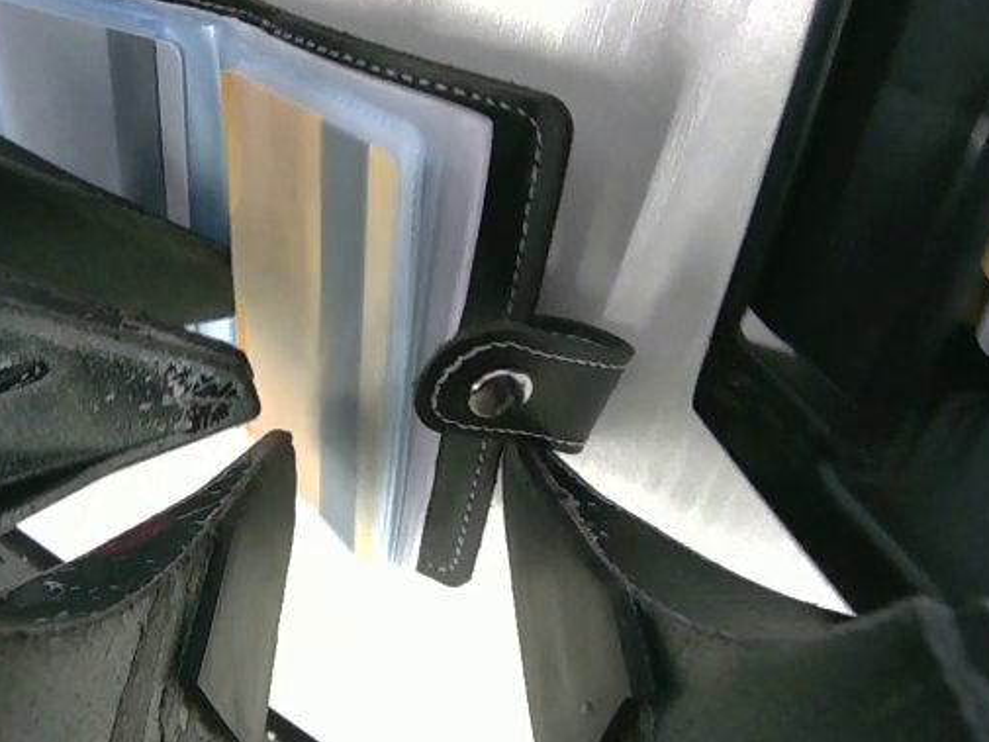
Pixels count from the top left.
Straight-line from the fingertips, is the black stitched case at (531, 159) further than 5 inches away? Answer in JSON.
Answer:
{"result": false}
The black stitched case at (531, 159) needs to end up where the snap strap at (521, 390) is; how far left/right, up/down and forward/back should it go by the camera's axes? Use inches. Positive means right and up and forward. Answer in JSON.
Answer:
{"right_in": 0.0, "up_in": -1.4, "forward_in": 0.3}
